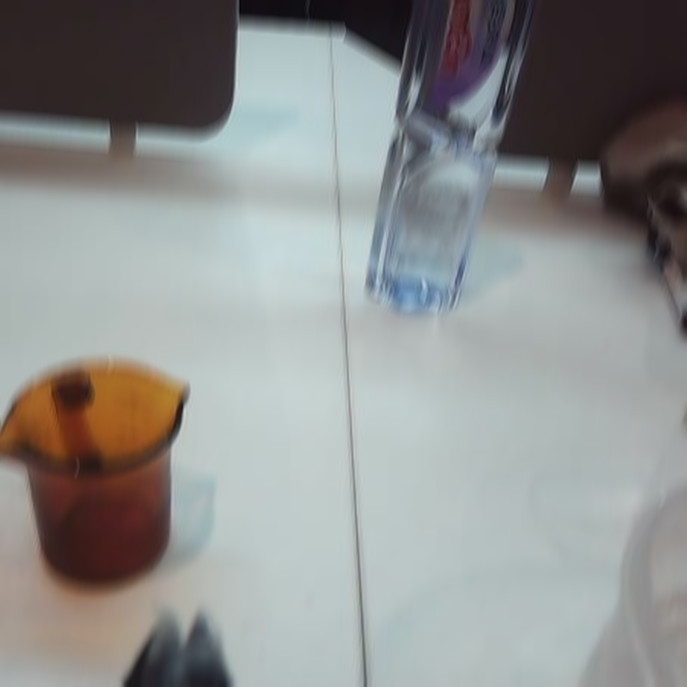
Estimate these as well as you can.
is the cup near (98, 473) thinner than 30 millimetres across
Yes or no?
no
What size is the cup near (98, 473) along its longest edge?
about 80 millimetres
